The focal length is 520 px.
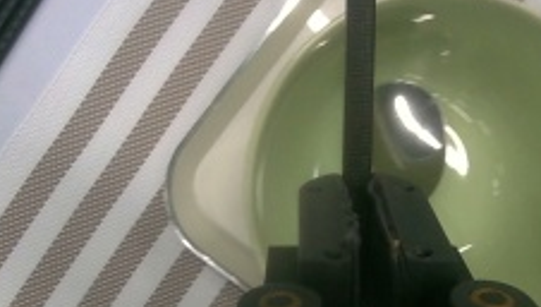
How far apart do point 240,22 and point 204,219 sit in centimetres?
8.2

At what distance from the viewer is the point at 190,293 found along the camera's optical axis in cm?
21.8

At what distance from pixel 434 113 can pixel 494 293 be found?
135mm

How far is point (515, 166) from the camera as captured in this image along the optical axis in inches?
7.81

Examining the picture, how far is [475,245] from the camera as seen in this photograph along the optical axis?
20.5cm

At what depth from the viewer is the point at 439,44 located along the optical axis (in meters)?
0.181

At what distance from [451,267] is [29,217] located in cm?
18.9

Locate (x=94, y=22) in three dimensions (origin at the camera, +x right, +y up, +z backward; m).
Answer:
(-0.070, 0.052, -0.217)

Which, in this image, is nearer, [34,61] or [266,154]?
[266,154]

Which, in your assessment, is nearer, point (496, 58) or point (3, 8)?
point (496, 58)

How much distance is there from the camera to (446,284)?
7.4 cm

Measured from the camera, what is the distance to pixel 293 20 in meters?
0.216

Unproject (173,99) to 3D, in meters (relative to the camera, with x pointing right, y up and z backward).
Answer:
(-0.039, 0.022, -0.218)

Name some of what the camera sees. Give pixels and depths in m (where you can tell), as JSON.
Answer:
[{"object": "green bowl", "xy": [520, 193], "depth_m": 0.197}, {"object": "white tray", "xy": [202, 188], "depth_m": 0.216}, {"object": "spoon", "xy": [412, 130], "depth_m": 0.189}, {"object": "black chopstick", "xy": [357, 27]}]

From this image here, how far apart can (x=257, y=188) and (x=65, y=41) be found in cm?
11.4

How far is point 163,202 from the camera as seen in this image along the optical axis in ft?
0.715

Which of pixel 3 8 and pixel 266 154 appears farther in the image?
pixel 3 8

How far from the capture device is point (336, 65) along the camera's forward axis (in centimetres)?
17.8
